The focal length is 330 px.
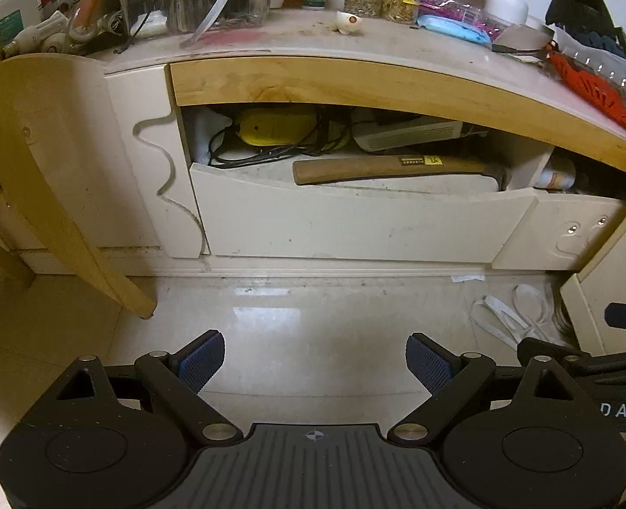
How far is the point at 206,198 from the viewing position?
0.377m

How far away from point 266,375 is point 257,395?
0.033 metres

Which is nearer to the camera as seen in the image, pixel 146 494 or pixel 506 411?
pixel 146 494

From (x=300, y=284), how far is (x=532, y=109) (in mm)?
421

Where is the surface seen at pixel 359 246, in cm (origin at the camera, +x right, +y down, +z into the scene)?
(6.5, -1.2, 45.0)

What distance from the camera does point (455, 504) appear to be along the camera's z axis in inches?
1.50

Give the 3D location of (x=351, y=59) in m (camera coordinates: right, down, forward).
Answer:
(0.034, -0.174, 0.251)

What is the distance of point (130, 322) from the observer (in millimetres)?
462

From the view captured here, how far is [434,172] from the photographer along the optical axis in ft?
1.342

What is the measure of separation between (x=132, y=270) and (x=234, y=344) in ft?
0.749

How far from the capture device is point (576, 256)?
462 millimetres

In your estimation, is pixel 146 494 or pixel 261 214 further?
pixel 261 214

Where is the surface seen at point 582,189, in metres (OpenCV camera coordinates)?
(0.501, -0.125, 0.444)

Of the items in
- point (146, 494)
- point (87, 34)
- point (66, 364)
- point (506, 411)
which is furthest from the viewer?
point (66, 364)

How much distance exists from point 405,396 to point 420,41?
0.468 m

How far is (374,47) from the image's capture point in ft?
0.867

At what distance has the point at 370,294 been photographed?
1.712 feet

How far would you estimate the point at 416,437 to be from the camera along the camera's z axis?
0.058 m

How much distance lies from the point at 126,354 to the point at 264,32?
477 mm

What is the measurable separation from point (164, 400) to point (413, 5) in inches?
21.42

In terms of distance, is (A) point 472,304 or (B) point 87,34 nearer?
(B) point 87,34

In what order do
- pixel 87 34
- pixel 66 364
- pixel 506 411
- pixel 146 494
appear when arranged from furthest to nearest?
pixel 66 364 → pixel 87 34 → pixel 506 411 → pixel 146 494

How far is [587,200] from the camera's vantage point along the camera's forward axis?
357 mm
